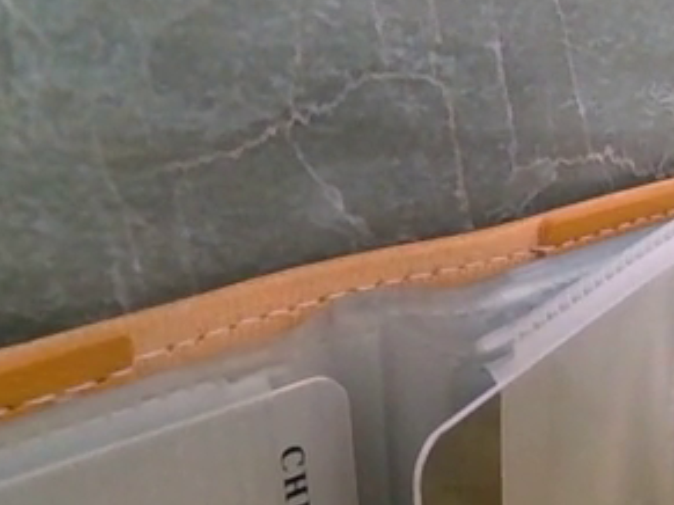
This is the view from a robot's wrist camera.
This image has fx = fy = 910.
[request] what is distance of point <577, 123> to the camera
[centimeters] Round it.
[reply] 10 centimeters
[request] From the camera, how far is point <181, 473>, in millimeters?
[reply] 71 millimeters
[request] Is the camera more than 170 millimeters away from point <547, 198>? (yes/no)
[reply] no
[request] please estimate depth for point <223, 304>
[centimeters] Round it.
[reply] 8 centimeters
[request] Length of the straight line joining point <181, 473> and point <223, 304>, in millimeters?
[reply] 15 millimeters
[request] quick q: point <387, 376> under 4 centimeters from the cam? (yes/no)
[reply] no
